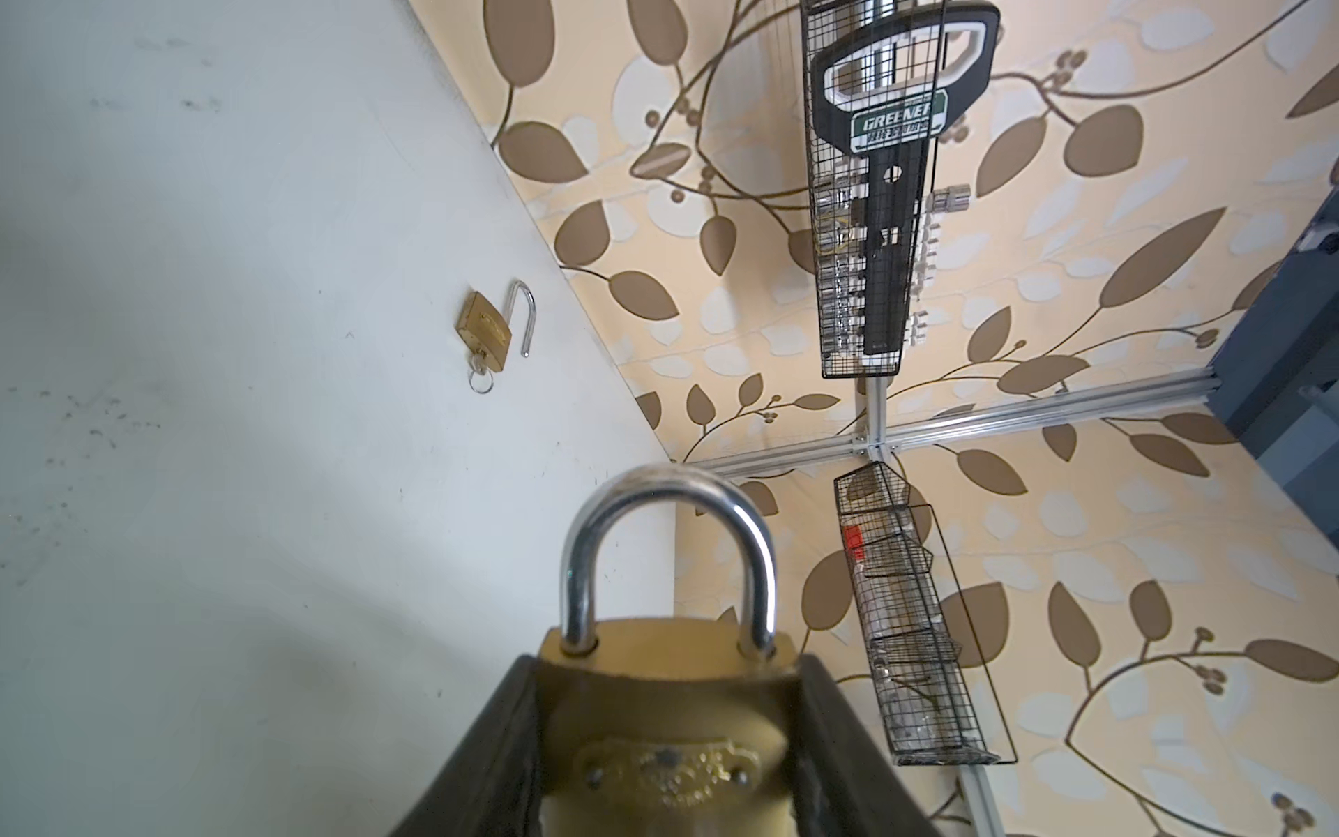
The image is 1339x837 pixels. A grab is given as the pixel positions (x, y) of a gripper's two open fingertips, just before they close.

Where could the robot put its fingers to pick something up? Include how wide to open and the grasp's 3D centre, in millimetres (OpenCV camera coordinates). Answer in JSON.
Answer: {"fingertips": [[469, 285], [492, 384]], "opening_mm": 88, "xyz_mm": [-175, -74, 438]}

